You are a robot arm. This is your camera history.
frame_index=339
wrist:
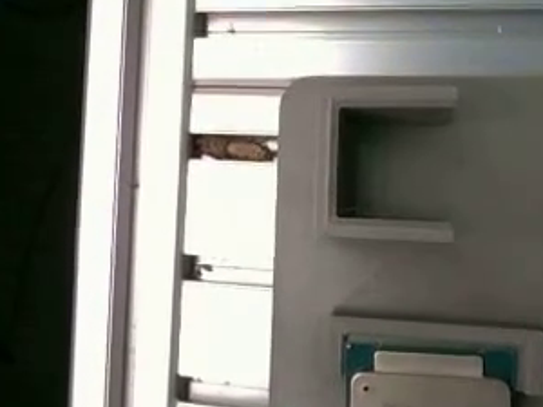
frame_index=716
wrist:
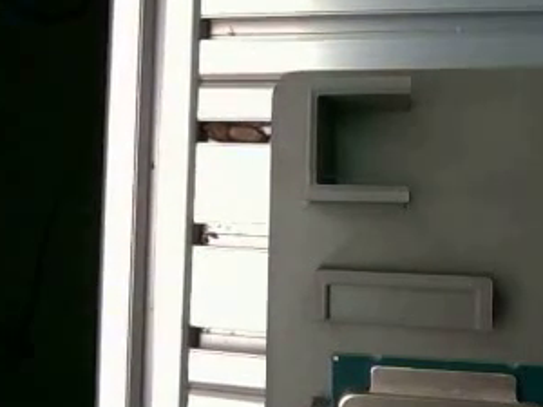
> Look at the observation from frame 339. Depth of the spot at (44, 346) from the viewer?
41.2 in
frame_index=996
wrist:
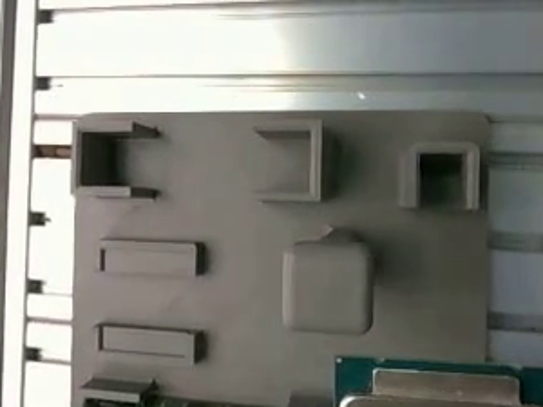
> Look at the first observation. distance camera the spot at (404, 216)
8.4 in
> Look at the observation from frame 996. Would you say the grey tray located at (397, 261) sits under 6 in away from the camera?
no
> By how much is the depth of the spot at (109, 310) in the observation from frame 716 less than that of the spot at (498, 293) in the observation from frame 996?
3.6 in
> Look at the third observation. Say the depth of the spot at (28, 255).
15.5 in
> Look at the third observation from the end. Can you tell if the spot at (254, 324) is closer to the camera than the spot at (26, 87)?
yes
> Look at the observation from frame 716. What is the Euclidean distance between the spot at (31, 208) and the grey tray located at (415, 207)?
38.0 in
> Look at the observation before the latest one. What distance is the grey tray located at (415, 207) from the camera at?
10.0 in
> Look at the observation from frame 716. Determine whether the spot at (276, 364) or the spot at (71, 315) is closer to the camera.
the spot at (276, 364)
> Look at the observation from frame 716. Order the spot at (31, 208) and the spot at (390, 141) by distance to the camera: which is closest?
the spot at (390, 141)
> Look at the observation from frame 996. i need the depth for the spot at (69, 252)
15.5 in
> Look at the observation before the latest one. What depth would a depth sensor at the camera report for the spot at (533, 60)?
10.1 in
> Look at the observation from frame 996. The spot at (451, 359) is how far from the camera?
14.2 in
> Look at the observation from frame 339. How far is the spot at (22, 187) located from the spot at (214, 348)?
35.4 in
